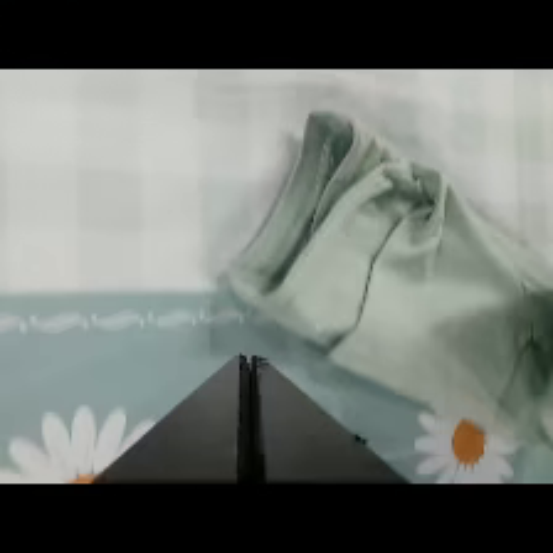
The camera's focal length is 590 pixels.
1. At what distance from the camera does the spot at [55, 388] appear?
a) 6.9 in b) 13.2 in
b
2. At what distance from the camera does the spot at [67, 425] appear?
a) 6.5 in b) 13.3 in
b
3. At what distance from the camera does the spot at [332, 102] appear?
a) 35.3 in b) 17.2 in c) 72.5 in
b
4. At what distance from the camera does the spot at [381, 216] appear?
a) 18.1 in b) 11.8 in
a
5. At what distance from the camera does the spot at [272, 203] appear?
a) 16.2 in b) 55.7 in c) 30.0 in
a
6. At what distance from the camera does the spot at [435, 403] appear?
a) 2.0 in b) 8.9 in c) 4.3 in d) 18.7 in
d
